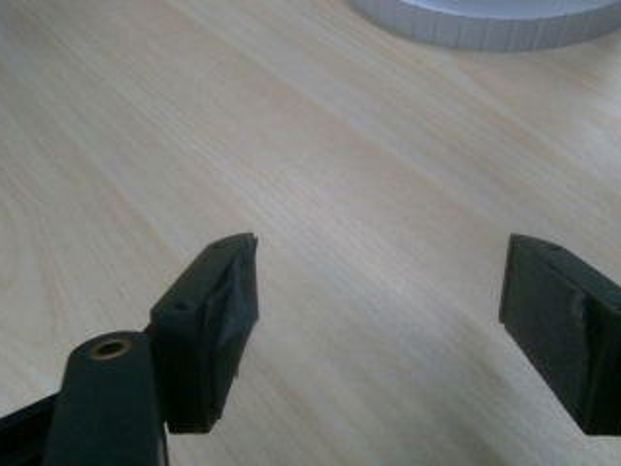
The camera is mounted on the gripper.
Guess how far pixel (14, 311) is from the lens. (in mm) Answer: Roughly 157 millimetres from the viewpoint.
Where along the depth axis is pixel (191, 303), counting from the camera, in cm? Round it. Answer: 7 centimetres or so.
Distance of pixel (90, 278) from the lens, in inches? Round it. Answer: Roughly 6 inches.
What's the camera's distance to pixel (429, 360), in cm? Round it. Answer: That's 12 centimetres.
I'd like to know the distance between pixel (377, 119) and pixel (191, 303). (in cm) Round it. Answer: Close to 12 centimetres.
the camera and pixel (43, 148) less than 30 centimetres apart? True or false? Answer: True.
